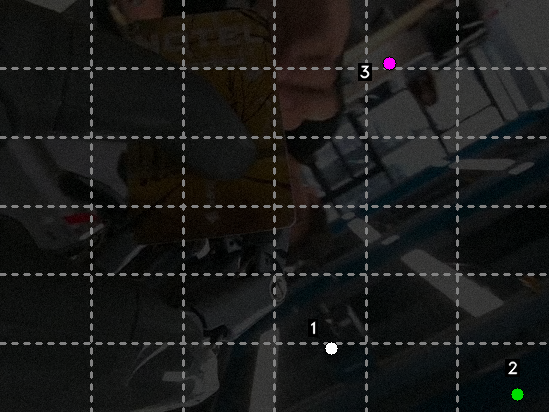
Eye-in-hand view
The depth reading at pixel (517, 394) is 190 centimetres.
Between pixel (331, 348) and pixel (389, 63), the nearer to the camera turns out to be pixel (331, 348).
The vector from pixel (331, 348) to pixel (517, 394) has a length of 94 centimetres.
